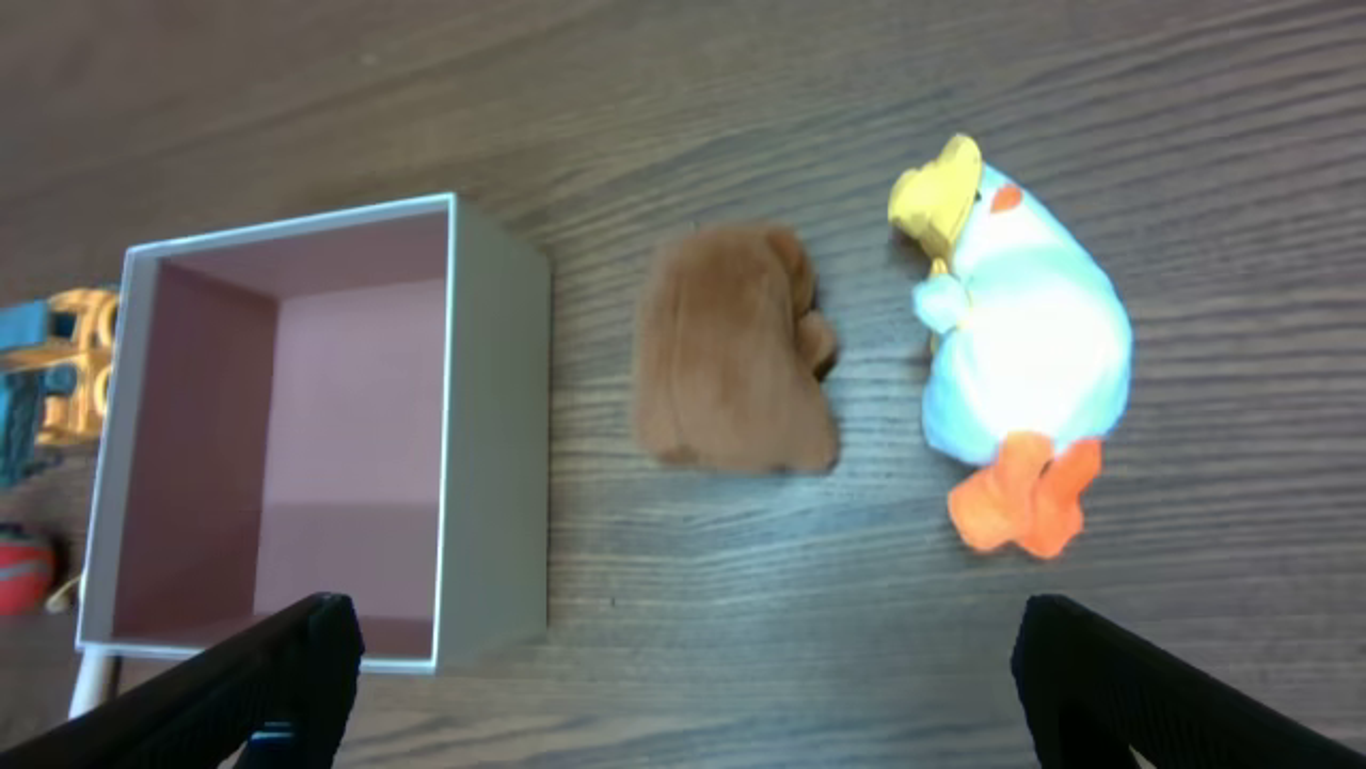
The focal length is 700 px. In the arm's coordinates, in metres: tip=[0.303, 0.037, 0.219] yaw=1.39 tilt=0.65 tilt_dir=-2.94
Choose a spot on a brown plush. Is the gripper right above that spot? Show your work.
Brown plush: at (733, 338)
Going straight down, the gripper lands at: (815, 543)
Offset right in the picture ≈ -0.021 m
Offset up in the picture ≈ 0.076 m
Picture right, in the arm's axes = (cos(yaw), sin(yaw)) = (cos(1.39), sin(1.39)) = (0.180, 0.984)
Picture up, in the arm's axes = (-sin(yaw), cos(yaw)) = (-0.984, 0.180)
Move = offset right × picture right + offset up × picture up = -0.021 × (0.180, 0.984) + 0.076 × (-0.984, 0.180) = (-0.079, -0.007) m
New position = tip + move = (0.303, 0.037) + (-0.079, -0.007) = (0.224, 0.030) m
Distance to move = √((-0.079)² + (-0.007)²) = 0.079 m
Lined up (within 0.02 m)? 0.079 ≥ 0.02, so no
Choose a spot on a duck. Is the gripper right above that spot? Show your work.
Duck: at (1017, 306)
Going straight down, the gripper lands at: (815, 543)
Offset right in the picture ≈ 0.076 m
Offset up in the picture ≈ 0.085 m
Picture right, in the arm's axes = (cos(yaw), sin(yaw)) = (cos(1.39), sin(1.39)) = (0.180, 0.984)
Picture up, in the arm's axes = (-sin(yaw), cos(yaw)) = (-0.984, 0.180)
Move = offset right × picture right + offset up × picture up = 0.076 × (0.180, 0.984) + 0.085 × (-0.984, 0.180) = (-0.070, 0.090) m
New position = tip + move = (0.303, 0.037) + (-0.070, 0.090) = (0.233, 0.127) m
Distance to move = √((-0.070)² + 0.090²) = 0.114 m
Lined up (within 0.02 m)? 0.114 ≥ 0.02, so no
